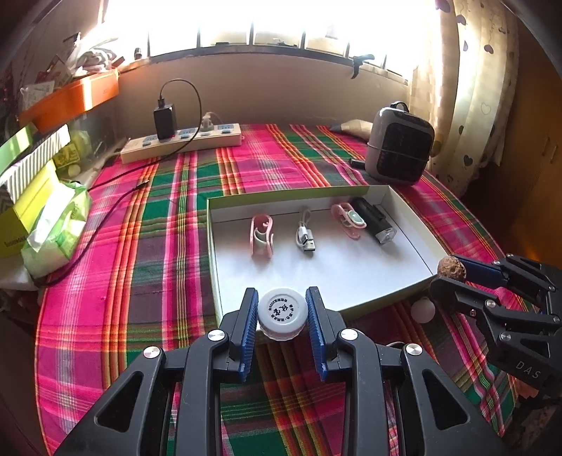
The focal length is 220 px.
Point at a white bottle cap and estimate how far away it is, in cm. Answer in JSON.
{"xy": [282, 312], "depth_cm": 10.6}
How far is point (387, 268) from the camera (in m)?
0.216
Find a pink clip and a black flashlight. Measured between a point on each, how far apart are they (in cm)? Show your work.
Pink clip: pixel (261, 237), depth ≈ 21.6 cm
Black flashlight: pixel (374, 225), depth ≈ 23.7 cm
Difference across the image ≈ 13.0 cm
Depth difference = 23.7 − 21.6 = 2.1 cm
Distance = √(difference across the image² + depth difference²) = √(13.0² + 2.1²) = 13.2 cm
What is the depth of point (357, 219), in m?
0.232
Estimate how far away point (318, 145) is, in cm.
43.3
